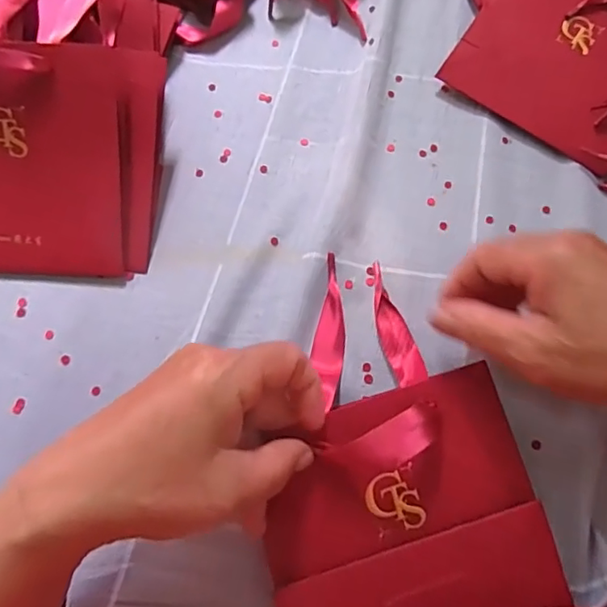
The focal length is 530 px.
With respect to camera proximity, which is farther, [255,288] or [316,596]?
[255,288]

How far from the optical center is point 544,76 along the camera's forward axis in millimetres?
351

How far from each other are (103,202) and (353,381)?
7.36 inches

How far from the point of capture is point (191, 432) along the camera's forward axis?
223 mm

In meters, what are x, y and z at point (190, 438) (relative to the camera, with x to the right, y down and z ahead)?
(-0.043, 0.051, 0.223)

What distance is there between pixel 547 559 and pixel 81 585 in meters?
0.233

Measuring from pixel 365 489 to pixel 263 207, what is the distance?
184 mm

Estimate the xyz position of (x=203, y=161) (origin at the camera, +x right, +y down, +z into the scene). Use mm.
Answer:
(-69, -101, 372)

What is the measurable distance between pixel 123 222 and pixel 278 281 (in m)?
0.103

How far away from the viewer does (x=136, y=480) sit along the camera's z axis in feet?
0.724

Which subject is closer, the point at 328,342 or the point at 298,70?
the point at 328,342

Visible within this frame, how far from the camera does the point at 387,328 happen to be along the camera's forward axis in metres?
0.321

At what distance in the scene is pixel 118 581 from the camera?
0.308 m

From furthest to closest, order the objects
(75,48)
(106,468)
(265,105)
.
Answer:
1. (265,105)
2. (75,48)
3. (106,468)

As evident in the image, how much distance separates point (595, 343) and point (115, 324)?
0.268 meters

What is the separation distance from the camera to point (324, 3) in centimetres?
39.7

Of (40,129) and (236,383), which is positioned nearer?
(236,383)

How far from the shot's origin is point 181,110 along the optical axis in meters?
0.384

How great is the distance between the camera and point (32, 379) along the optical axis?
1.119 ft

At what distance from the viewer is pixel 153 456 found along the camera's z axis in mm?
222

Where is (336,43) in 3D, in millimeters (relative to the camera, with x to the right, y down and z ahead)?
(26, -204, 391)

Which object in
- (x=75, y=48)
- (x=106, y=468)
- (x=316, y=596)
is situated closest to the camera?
(x=106, y=468)

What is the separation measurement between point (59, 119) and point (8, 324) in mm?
129
